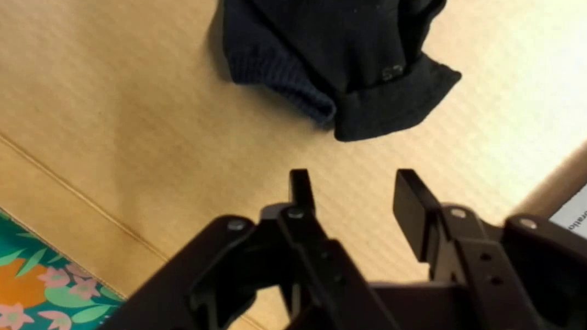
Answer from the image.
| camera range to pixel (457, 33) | 0.215 meters |
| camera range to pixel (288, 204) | 0.133 meters |
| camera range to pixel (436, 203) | 0.138 meters |
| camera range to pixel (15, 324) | 0.174 meters |
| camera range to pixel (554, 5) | 0.213 meters |
